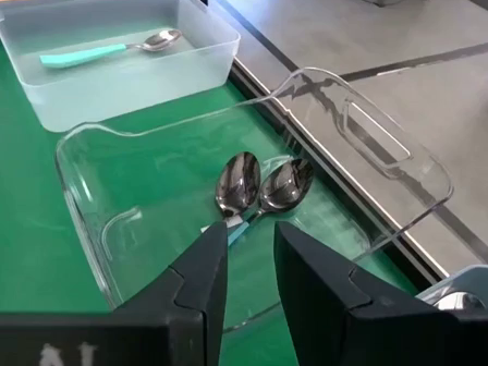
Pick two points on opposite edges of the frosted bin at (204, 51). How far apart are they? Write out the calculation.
Physical size ≈ 26.5 cm
Opposite edges: (14, 71), (214, 13)
Apparent size = √((214 - 14)² + (71 - 13)²) = 208 px
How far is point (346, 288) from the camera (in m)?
0.067
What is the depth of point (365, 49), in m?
2.295
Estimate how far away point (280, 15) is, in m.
2.480
